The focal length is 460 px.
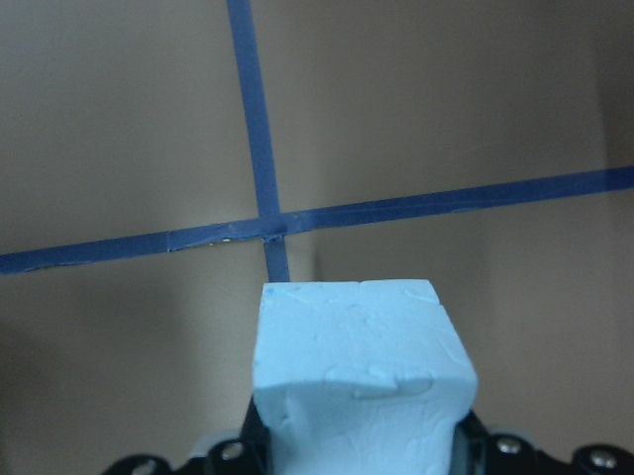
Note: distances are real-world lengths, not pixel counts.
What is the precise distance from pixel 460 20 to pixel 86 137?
17.5 centimetres

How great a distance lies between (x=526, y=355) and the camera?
0.707 feet

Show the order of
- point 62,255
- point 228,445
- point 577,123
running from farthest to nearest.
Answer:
point 62,255, point 577,123, point 228,445

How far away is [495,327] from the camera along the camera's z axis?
214mm

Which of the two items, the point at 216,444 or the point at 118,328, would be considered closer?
the point at 216,444

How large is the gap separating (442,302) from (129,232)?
151 millimetres

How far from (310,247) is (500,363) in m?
0.105

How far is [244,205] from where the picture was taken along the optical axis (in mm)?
213

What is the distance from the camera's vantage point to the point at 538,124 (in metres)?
0.201

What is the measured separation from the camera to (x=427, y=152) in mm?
206

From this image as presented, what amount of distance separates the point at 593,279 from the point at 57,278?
25.2cm

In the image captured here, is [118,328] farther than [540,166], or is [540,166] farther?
[118,328]

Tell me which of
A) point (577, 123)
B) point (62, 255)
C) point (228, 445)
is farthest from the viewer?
point (62, 255)

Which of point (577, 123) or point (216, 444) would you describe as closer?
point (216, 444)

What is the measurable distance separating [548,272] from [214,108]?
16.9 centimetres

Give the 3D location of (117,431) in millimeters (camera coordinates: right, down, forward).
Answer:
(-102, 99, 233)

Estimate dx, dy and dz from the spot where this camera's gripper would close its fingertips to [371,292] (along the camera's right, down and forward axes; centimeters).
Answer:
(0.7, -3.8, 0.3)

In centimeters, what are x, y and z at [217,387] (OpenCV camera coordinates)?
(-5.0, 7.4, 22.6)

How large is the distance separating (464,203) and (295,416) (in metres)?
0.129

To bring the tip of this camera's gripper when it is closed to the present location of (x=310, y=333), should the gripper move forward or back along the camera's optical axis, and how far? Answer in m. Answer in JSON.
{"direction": "back", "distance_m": 0.022}

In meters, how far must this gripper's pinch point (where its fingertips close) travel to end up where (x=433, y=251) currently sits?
0.083

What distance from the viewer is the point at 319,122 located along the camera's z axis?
206mm

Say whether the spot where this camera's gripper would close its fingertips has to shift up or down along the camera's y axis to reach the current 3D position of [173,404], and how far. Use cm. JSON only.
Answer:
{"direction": "down", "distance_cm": 2.5}

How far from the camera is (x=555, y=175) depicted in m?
0.204

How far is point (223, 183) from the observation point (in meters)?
0.213

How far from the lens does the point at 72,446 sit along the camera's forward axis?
0.772ft

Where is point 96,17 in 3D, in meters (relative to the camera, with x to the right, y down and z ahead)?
(-0.100, -0.099, 0.206)
